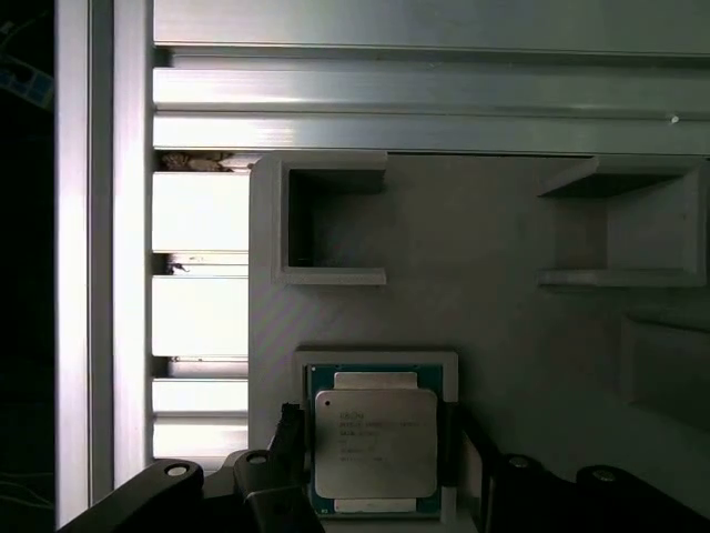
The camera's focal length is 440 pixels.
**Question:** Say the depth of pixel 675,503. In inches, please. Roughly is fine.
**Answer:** 3 inches

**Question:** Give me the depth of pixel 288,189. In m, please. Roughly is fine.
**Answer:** 0.13 meters

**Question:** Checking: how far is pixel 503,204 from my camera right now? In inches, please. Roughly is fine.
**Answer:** 6 inches

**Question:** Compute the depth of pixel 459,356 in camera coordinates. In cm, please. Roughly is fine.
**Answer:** 16 centimeters

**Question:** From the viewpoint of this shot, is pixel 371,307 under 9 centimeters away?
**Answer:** Nope

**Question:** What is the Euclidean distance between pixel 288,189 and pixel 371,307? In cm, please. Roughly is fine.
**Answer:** 6 centimeters

